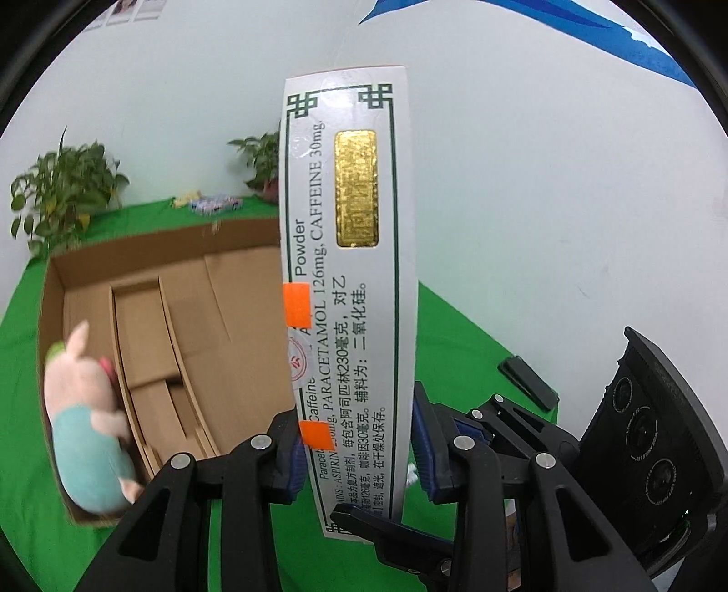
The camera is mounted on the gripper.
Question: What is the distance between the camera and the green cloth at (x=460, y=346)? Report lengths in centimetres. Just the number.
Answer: 67.8

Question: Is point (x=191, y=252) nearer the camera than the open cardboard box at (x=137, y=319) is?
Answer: Nope.

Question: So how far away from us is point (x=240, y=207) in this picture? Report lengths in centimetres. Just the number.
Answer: 99.6

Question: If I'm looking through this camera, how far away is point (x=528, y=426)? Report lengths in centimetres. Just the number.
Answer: 15.3

